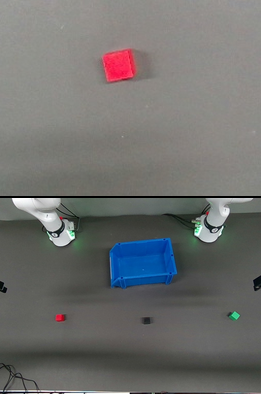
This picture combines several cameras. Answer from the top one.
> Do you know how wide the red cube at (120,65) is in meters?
roughly 0.046 meters
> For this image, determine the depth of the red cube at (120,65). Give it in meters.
roughly 0.568 meters
